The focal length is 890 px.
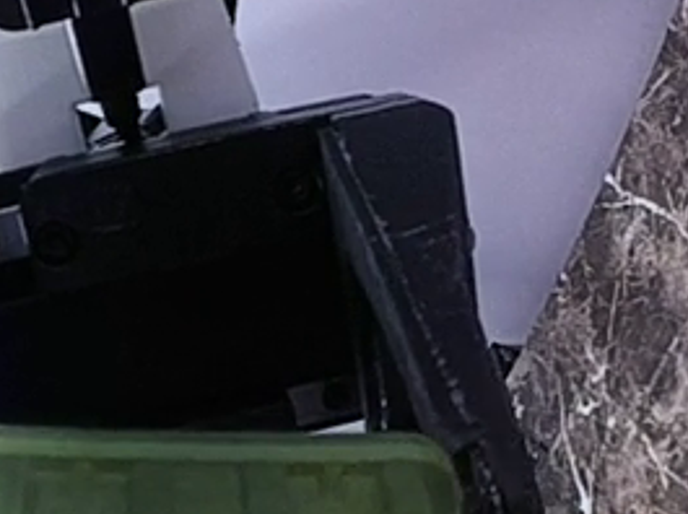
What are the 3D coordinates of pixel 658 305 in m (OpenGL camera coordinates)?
(0.195, -0.028, -0.529)

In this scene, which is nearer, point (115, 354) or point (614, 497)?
point (115, 354)

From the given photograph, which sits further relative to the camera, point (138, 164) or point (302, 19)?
point (302, 19)

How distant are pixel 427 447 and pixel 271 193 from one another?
85mm

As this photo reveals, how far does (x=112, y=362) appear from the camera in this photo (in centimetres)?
15.0

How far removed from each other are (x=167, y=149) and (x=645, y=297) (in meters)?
0.465

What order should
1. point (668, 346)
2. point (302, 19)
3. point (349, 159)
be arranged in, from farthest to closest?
point (302, 19) → point (668, 346) → point (349, 159)

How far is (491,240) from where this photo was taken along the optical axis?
0.726m

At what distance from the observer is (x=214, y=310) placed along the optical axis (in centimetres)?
15.1

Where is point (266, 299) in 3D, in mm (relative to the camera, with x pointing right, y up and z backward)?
(-13, -7, -153)

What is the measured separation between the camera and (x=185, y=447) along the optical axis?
6.4 cm

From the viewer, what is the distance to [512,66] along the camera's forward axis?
65.7 cm

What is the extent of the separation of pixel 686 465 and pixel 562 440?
0.157 meters

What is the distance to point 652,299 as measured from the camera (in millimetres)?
537

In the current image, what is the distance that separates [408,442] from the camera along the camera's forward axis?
6.7cm

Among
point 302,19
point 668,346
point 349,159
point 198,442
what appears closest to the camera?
point 198,442

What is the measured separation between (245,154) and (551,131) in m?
0.574

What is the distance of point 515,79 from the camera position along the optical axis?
0.662 m

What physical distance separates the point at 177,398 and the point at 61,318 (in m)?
0.026

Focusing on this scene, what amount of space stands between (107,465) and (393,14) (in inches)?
23.97

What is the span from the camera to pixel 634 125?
62.3 cm

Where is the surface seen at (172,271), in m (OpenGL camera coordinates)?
(-0.029, -0.002, -0.147)
